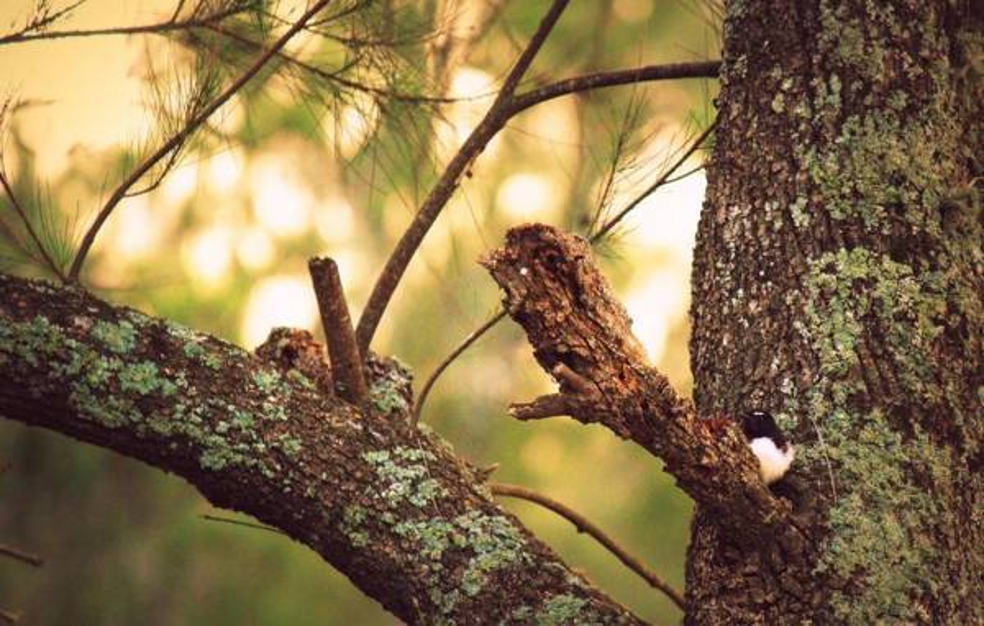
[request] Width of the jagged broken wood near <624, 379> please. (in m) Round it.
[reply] About 0.1m.
